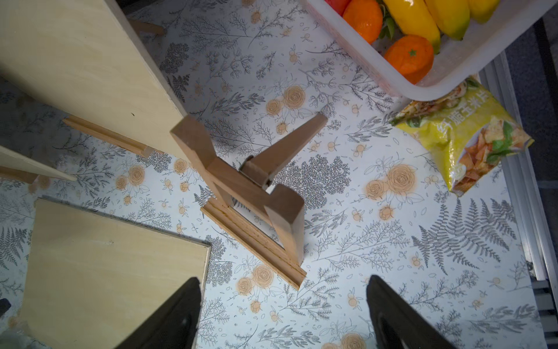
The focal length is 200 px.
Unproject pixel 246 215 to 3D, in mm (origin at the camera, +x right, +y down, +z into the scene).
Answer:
(-65, 68, 356)

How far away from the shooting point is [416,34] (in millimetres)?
270

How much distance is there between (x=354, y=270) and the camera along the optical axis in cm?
32.1

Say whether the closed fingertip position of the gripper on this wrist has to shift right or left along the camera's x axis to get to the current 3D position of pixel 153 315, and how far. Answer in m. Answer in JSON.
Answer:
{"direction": "left", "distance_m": 0.047}

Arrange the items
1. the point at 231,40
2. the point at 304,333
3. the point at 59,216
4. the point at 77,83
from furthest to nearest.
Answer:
the point at 59,216, the point at 231,40, the point at 304,333, the point at 77,83

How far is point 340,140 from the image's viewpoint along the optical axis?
0.331 meters

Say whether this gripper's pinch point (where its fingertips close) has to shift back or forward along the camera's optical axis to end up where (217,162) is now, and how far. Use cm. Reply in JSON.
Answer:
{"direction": "forward", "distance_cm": 4.6}

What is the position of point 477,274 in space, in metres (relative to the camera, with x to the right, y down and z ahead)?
(0.291, 0.136, 0.290)

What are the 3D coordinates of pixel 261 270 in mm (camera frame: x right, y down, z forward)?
(-35, 159, 350)

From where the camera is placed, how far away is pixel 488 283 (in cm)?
28.7

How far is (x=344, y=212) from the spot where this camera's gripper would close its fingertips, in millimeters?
254

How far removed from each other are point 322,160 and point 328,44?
0.188 metres

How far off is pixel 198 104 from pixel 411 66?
35.8cm

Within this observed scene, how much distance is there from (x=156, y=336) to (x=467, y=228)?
0.395 metres

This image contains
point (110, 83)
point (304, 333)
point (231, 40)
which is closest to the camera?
point (110, 83)

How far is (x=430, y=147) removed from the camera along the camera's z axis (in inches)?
11.50

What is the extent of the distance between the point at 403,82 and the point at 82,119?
0.544 meters

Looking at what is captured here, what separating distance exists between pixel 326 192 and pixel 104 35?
308 millimetres

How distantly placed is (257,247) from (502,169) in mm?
380

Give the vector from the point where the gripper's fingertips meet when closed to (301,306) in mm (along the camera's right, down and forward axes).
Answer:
(33, 159, 241)

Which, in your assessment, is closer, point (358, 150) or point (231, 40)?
point (358, 150)

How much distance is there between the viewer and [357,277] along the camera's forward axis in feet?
1.051

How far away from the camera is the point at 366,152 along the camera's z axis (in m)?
0.322

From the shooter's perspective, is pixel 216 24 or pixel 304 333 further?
pixel 216 24

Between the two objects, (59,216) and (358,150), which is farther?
(59,216)

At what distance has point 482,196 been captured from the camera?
291 millimetres

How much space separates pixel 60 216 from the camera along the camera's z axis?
1.432 feet
